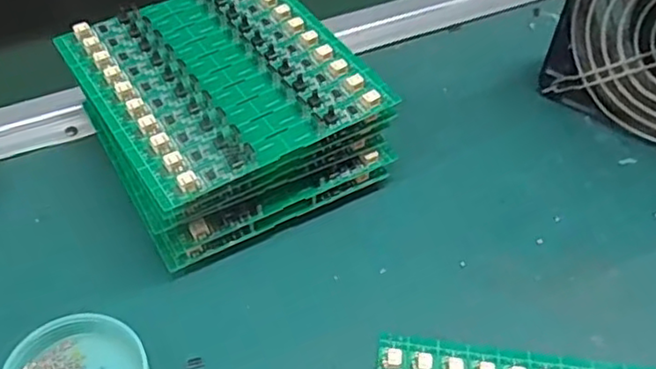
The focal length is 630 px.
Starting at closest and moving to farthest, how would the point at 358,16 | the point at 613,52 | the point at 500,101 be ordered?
the point at 613,52 → the point at 500,101 → the point at 358,16

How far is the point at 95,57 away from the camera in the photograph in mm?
336

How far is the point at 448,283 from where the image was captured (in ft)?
1.109

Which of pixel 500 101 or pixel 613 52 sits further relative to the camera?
pixel 500 101

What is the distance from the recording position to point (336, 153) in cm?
34.7

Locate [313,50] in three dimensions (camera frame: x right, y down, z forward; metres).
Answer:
(-0.008, -0.073, 0.352)

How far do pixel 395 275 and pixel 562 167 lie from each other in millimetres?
135

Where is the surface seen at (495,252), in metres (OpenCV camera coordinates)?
(0.090, 0.037, 0.351)

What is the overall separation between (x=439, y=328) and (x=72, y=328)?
0.181 meters

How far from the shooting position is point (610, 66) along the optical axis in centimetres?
39.6

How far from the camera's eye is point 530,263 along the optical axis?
0.346 meters

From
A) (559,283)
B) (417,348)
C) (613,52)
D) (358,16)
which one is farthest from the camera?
(358,16)

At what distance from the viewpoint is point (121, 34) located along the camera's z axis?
0.355 meters

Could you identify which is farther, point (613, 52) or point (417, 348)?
point (613, 52)

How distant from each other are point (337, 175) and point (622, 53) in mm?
182

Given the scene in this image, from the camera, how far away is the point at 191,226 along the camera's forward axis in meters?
0.319

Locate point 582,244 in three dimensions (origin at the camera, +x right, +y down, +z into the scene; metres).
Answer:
(0.137, 0.033, 0.355)

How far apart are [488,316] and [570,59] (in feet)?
0.587

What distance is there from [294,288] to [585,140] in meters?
0.214

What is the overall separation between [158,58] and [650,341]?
28.7cm

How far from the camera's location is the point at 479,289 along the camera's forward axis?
1.105 feet

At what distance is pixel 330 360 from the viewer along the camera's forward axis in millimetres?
301
